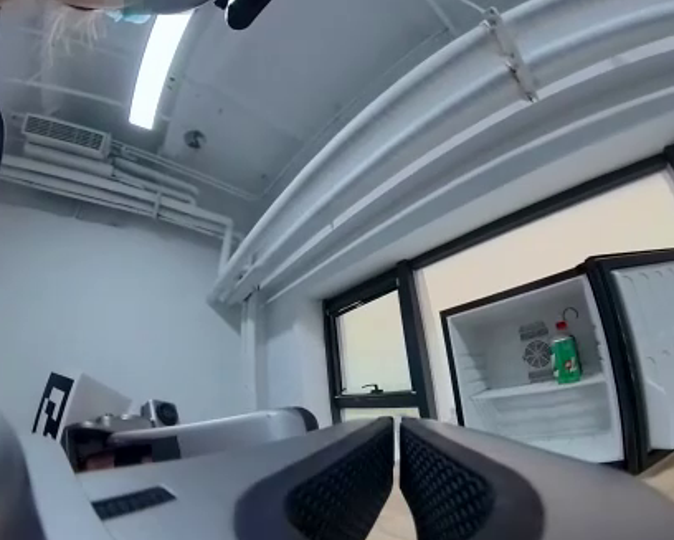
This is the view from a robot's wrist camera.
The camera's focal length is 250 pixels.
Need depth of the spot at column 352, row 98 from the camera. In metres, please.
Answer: 2.049 metres
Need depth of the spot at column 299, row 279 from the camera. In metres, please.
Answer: 2.231 metres
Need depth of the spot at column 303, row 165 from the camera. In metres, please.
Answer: 2.441 metres
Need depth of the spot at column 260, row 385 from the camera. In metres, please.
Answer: 2.268 metres
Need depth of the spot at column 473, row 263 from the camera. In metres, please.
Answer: 1.305 metres
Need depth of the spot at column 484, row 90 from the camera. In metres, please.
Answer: 0.754 metres
